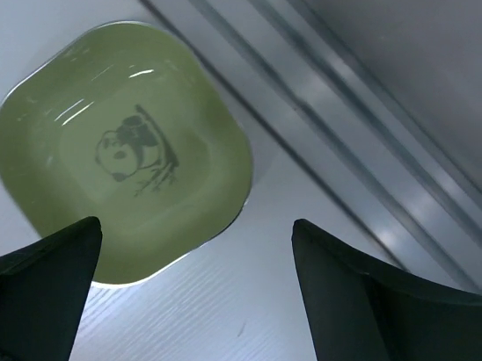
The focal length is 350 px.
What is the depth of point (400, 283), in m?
0.078
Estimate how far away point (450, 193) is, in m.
0.245
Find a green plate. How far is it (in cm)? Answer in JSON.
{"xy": [119, 133], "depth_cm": 23.9}
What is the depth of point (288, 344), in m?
0.251
